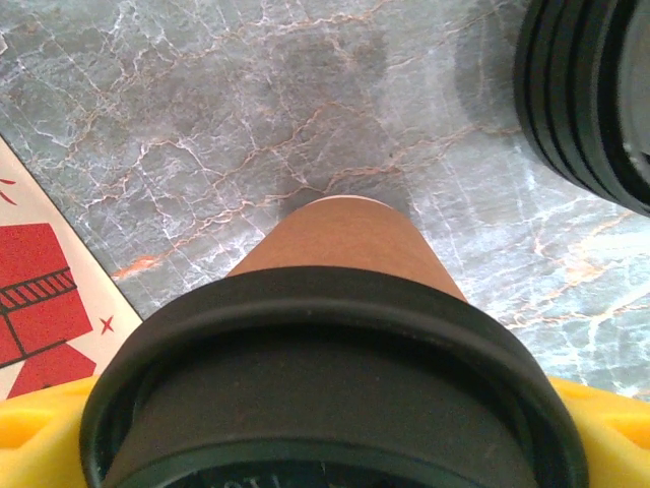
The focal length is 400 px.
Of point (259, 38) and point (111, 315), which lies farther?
point (111, 315)

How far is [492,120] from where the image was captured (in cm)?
14.7

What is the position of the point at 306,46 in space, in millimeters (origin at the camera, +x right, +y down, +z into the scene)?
(-8, -68, 139)

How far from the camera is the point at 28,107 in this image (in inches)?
5.91

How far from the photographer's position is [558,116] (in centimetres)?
10.5

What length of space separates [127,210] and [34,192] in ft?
0.118

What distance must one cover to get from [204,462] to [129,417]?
33mm

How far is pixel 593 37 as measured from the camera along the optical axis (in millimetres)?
89

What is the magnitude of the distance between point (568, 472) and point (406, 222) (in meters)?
0.093

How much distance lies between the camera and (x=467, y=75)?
0.141 metres

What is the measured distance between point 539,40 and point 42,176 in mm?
186

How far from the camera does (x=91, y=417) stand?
6.8 centimetres

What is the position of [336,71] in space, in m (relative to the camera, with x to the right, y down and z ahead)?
(0.003, -0.061, 0.142)

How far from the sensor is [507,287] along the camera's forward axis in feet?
0.570

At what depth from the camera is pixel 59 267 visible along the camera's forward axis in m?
0.156

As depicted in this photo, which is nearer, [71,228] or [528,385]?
[528,385]

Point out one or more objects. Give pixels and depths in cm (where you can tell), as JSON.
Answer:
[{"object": "takeout coffee", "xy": [343, 242]}, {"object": "black lid", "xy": [335, 397], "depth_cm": 5.2}]

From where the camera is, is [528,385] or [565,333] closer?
[528,385]
